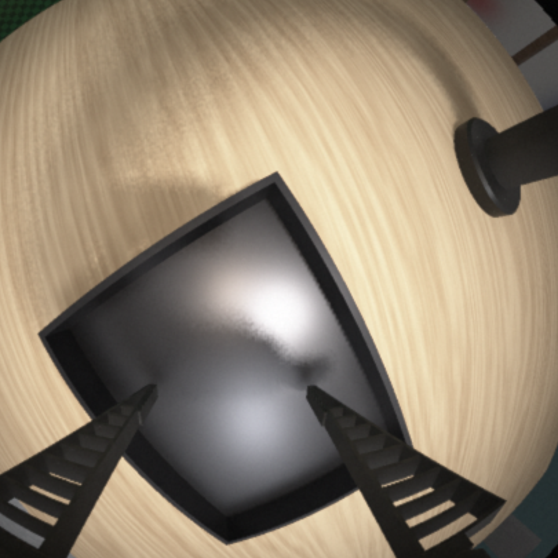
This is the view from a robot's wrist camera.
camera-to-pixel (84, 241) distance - 0.115 metres
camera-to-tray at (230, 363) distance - 0.129 metres
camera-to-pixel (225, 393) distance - 0.129 metres
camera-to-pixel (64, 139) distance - 0.108 metres
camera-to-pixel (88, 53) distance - 0.106 metres
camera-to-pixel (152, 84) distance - 0.119 metres
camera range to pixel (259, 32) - 0.132 metres
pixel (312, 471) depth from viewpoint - 0.141 metres
